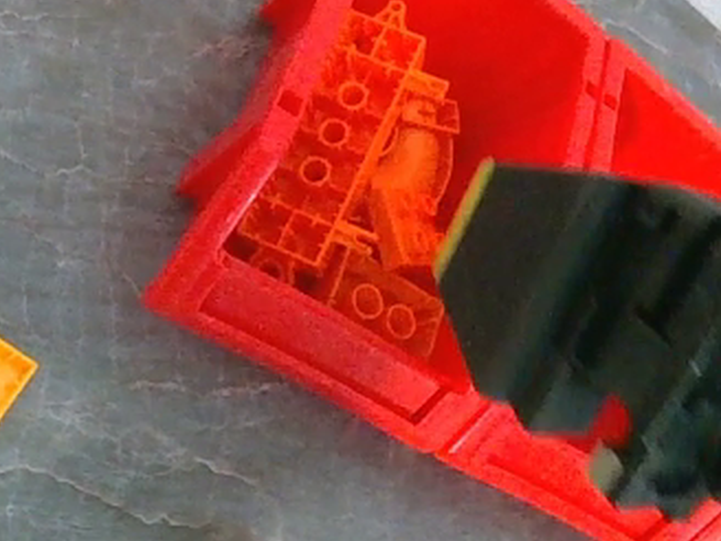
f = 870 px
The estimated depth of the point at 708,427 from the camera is 6.9 in.
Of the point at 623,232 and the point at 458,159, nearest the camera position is the point at 623,232.
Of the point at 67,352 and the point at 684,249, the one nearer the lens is the point at 684,249.
